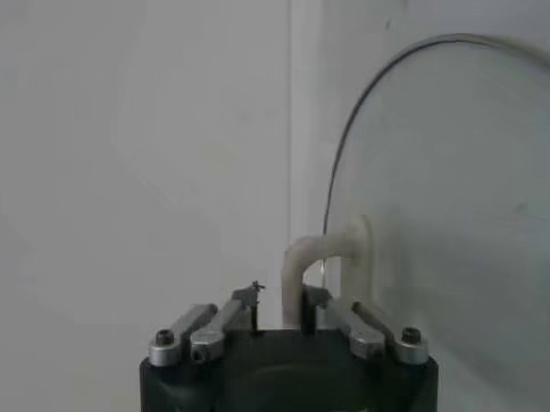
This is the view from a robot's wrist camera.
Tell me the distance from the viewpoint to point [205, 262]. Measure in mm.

Roughly 509 millimeters from the viewpoint.

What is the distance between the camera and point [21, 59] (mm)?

Somewhere near 420 millimeters.

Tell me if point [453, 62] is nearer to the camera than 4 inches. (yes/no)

no

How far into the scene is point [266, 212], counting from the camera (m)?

0.520 meters or so.

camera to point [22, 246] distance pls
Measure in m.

Around 0.448 meters.

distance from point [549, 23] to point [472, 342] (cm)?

The distance is about 12.7 centimeters.

